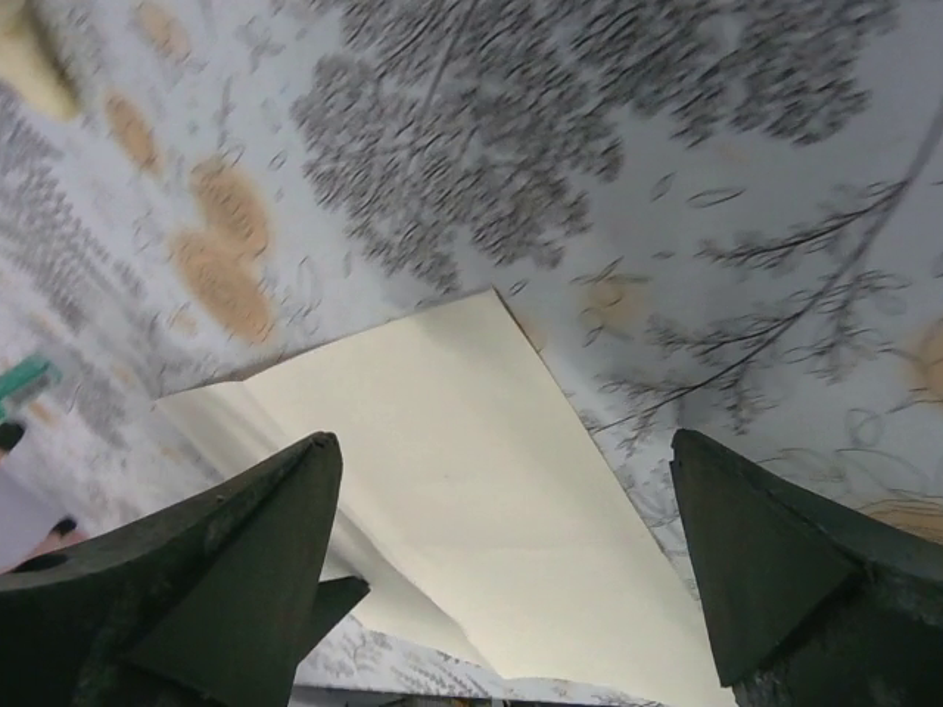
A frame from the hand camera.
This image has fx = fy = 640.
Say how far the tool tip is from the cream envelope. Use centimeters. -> roughly 10.1 centimetres
